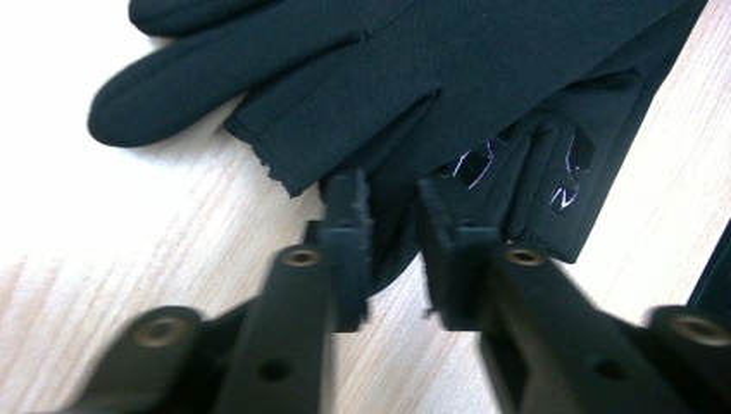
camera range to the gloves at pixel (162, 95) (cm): 10
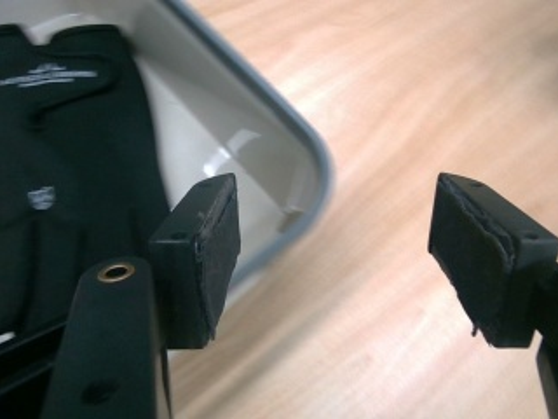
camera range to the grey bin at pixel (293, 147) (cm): 21
